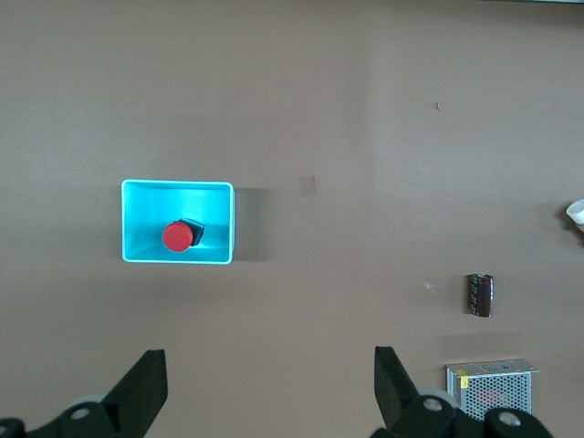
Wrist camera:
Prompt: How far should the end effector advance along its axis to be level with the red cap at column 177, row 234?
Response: Around 292 mm

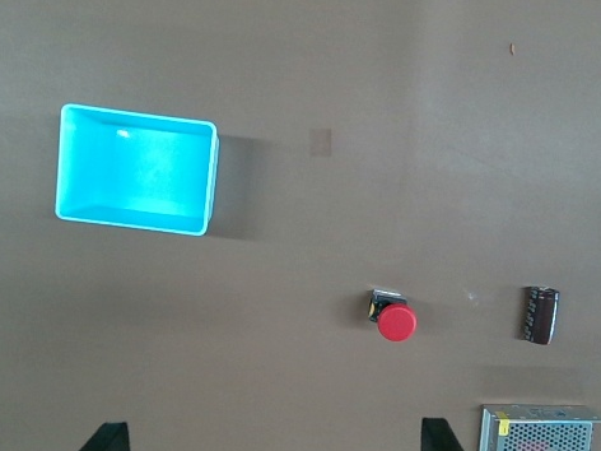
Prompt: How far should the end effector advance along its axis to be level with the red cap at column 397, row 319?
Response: Around 325 mm

